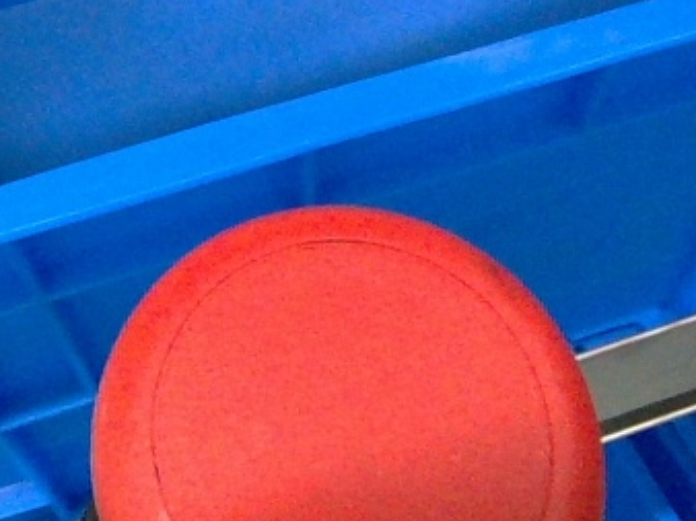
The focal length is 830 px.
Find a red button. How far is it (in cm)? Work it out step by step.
Pixel: (351, 449)
Edges: (91, 448), (602, 448)
Size in pixels = 602 - 91 = 511 px
Real size ≈ 4.0 cm
Depth = focal length * real size / size in pixels = 830 * 4.0 / 511 = 6.5 cm
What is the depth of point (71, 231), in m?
0.166
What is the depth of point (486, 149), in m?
0.186
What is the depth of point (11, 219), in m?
0.158
